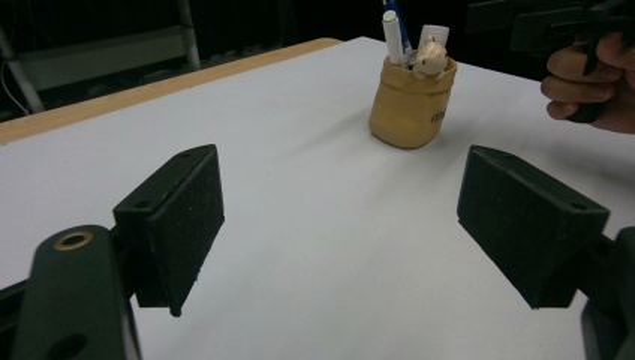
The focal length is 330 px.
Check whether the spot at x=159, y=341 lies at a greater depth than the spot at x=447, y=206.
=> no
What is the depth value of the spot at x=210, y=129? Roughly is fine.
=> The spot at x=210, y=129 sits about 352 millimetres away.
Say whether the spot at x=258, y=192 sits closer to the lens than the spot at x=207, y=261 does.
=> no
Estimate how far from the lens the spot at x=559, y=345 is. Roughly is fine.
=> The spot at x=559, y=345 sits about 180 millimetres away.
